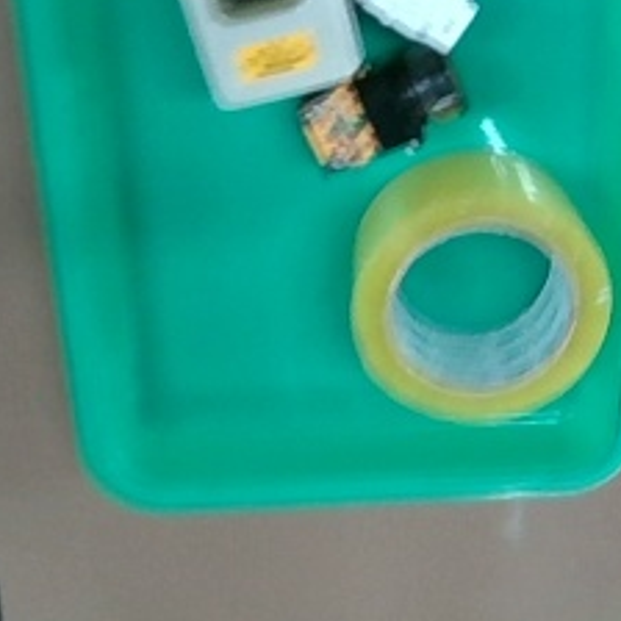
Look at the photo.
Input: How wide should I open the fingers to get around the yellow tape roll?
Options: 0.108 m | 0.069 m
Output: 0.108 m
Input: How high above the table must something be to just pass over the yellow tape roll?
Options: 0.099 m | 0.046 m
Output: 0.046 m
